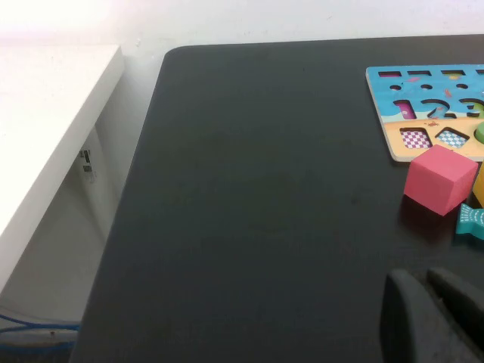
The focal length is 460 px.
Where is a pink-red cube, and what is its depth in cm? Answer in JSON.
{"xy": [439, 179], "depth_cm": 36.5}
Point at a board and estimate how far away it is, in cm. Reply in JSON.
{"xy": [423, 113], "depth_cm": 48.8}
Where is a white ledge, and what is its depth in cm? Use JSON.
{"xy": [46, 143], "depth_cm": 46.4}
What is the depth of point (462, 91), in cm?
52.0
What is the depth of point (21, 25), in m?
0.650
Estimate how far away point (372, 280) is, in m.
0.324
